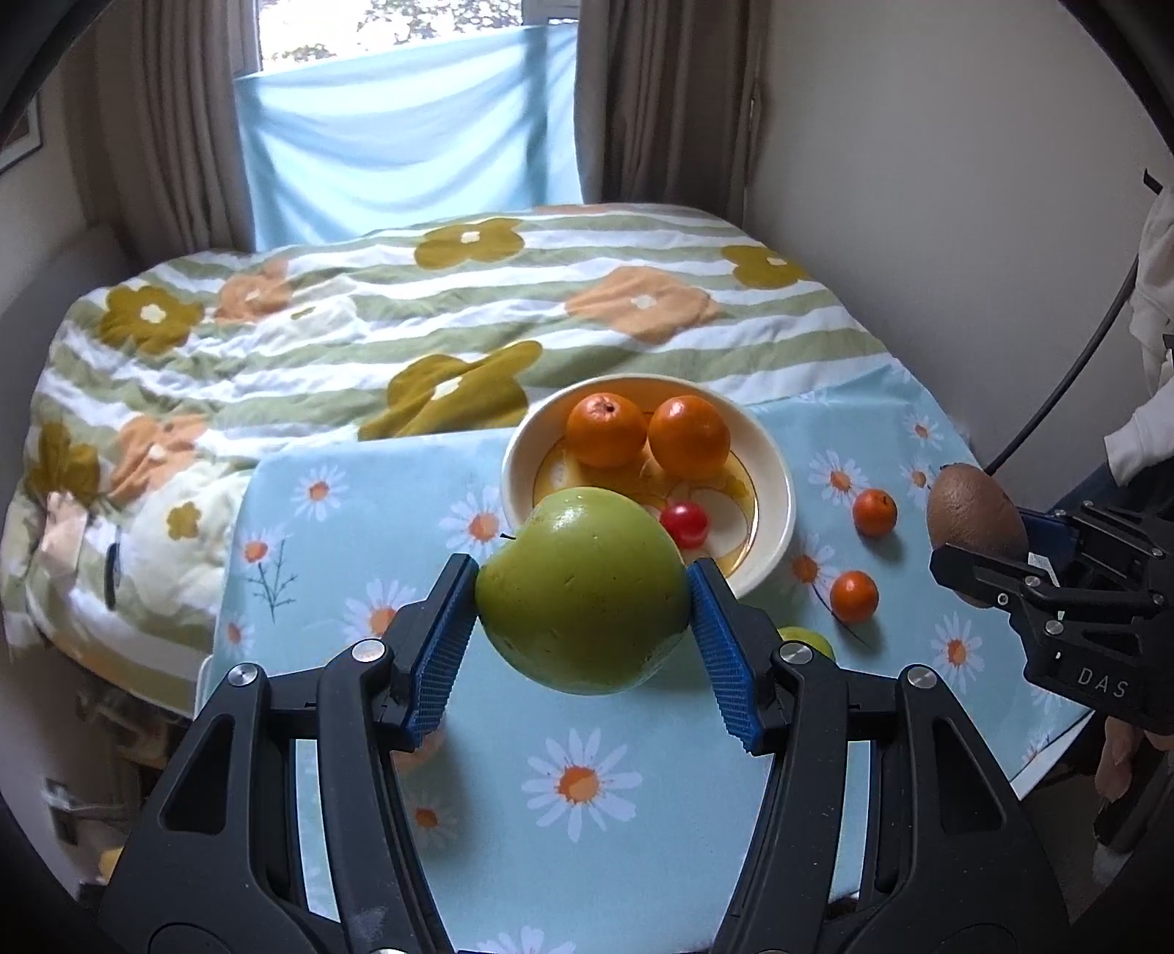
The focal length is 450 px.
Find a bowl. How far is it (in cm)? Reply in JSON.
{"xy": [756, 468], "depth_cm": 32.4}
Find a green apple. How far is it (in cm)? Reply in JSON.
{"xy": [585, 604], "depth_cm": 9.4}
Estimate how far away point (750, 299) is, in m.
0.85
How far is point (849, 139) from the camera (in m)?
0.78
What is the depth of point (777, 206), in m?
1.15
